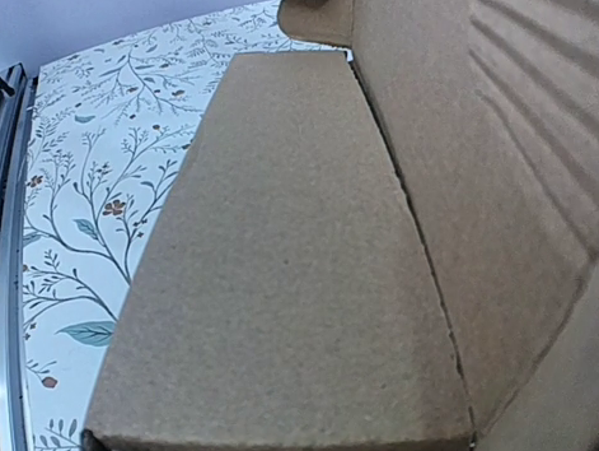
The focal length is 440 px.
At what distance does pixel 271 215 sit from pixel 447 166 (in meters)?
0.03

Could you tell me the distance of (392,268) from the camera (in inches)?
2.69

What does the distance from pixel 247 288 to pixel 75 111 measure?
0.38 m

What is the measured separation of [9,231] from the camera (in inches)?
10.11

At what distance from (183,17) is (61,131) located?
13.17 inches

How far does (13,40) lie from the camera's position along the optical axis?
494 mm

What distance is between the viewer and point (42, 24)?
0.50 metres

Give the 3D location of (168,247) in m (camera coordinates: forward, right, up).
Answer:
(0.073, -0.023, -0.004)

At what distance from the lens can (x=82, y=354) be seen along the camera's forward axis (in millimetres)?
179

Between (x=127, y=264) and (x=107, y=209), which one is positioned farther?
(x=107, y=209)

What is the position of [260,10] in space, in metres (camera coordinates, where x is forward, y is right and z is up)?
(0.558, -0.053, 0.301)

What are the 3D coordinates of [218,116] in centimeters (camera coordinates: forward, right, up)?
(12.0, -2.3, 3.1)

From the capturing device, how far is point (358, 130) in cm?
11.0

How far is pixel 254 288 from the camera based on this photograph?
0.213 feet

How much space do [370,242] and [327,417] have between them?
0.03 meters

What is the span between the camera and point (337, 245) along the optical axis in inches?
2.88

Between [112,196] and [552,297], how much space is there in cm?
27.0

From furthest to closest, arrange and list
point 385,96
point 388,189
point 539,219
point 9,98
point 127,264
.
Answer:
point 9,98 > point 127,264 > point 385,96 > point 388,189 > point 539,219

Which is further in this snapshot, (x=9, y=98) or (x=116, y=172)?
(x=9, y=98)

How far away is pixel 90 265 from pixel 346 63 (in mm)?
170

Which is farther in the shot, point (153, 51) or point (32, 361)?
point (153, 51)

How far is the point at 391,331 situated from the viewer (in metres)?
0.06

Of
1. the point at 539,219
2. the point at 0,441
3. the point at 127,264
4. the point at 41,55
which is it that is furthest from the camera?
the point at 41,55
